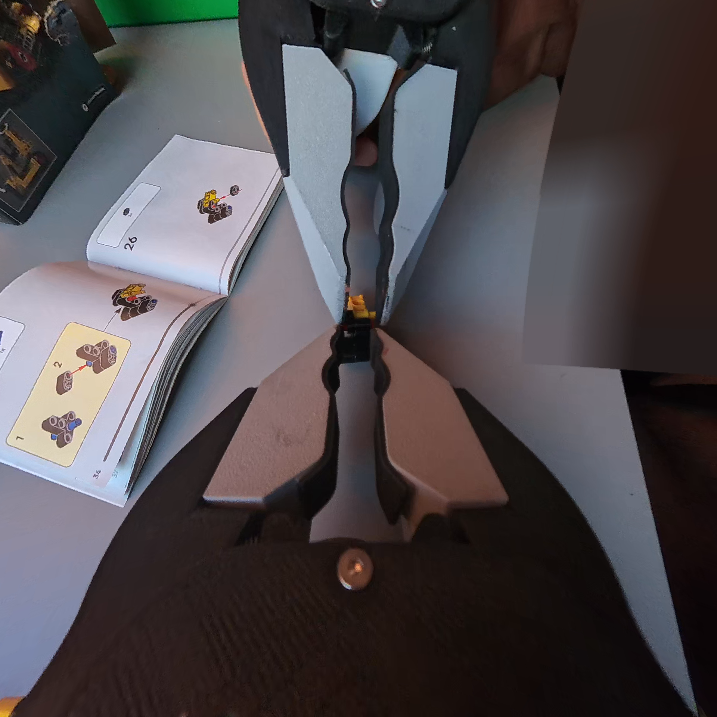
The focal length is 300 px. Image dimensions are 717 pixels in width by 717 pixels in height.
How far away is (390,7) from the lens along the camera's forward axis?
0.337 feet

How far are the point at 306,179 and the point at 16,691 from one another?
23.8 cm

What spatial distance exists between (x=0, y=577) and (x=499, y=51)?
1.350 feet

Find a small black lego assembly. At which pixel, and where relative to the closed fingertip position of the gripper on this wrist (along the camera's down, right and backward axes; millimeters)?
(354,344), offset (8, -2, 2)

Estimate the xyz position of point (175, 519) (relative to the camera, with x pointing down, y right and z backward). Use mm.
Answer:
(32, -37, -60)

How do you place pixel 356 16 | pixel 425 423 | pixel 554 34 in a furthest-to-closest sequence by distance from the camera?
1. pixel 554 34
2. pixel 356 16
3. pixel 425 423

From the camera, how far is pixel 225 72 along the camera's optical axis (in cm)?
25.8

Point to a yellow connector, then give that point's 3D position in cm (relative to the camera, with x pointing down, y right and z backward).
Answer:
[359, 306], at (-2.6, 0.0, -15.3)

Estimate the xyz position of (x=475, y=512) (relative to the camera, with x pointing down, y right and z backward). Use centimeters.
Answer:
(3.2, 2.4, -6.2)

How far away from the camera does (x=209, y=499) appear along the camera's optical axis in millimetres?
64

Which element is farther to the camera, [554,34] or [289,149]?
[554,34]

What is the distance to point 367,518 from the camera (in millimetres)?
140

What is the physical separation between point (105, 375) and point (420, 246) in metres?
0.163

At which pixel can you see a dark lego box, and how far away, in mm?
(35, 116), 204 mm

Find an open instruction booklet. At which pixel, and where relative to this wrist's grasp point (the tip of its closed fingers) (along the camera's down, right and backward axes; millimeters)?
(116, 329), offset (1, -122, 0)

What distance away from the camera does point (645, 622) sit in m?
0.122

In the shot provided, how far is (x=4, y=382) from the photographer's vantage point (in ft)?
0.479

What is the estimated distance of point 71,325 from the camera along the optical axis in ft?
0.500

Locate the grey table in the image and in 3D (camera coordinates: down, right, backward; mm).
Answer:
(485, 271), at (-52, 76, -181)

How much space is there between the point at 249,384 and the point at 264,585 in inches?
4.98

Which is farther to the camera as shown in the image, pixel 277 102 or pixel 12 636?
pixel 12 636

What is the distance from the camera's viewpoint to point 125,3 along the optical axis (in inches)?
10.64
